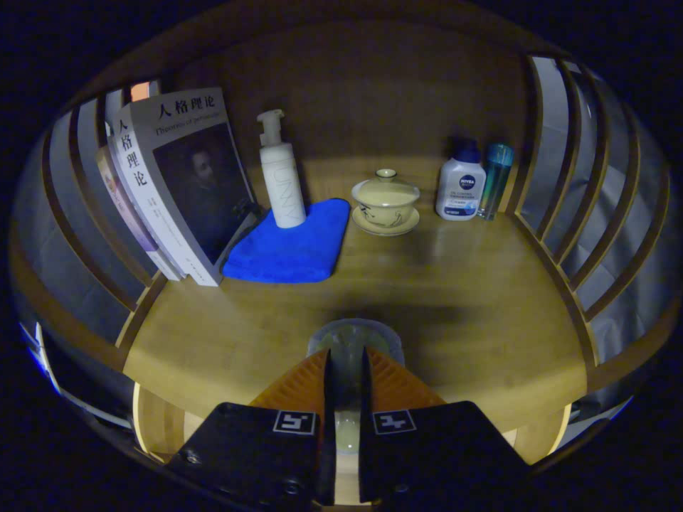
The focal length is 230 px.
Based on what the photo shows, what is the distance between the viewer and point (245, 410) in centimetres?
6.1

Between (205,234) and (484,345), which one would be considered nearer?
(484,345)

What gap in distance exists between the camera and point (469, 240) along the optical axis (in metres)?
0.253

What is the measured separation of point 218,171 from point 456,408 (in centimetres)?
33.0

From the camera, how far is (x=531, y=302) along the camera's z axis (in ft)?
0.554

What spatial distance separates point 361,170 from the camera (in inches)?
11.49

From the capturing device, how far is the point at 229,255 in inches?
10.09

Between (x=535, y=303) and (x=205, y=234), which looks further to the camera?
(x=205, y=234)

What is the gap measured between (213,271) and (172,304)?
0.267 feet

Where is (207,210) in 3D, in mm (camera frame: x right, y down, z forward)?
(-156, -61, 228)

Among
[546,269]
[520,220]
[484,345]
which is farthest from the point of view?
[520,220]

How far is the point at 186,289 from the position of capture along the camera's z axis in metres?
0.241

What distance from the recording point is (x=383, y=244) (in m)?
0.266

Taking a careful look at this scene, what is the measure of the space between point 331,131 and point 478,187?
20.1 cm

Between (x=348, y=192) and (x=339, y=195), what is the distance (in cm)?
1.6

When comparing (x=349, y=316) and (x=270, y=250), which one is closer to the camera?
(x=349, y=316)

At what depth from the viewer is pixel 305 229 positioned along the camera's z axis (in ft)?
0.932

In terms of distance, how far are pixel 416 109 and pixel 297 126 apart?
153 millimetres

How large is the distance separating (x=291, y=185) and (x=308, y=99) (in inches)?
5.31

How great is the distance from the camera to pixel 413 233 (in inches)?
10.87

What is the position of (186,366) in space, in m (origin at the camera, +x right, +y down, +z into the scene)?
(-0.153, 0.122, 0.158)

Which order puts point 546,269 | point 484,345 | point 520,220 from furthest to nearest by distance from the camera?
point 520,220, point 546,269, point 484,345

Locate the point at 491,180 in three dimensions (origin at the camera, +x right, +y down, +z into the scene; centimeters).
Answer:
(20.0, -11.7, 24.2)
